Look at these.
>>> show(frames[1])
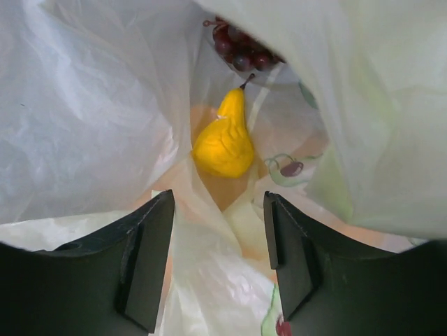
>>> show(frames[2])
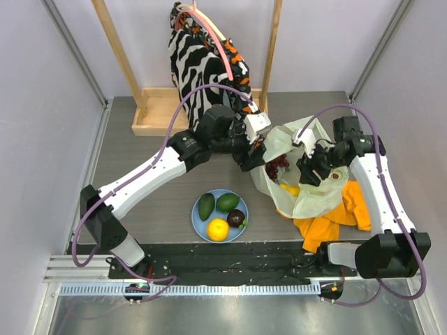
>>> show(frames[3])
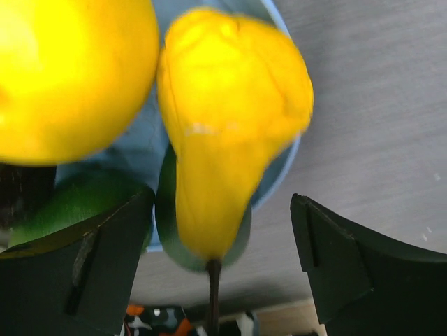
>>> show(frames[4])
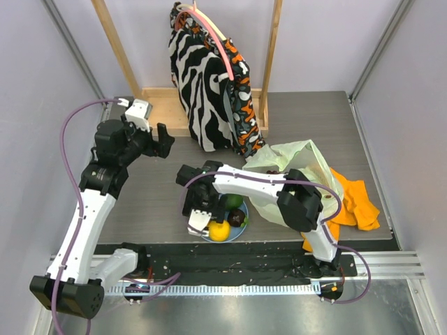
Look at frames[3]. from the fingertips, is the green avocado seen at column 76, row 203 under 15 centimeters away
Yes.

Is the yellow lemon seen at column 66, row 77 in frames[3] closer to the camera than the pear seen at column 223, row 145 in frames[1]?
Yes.

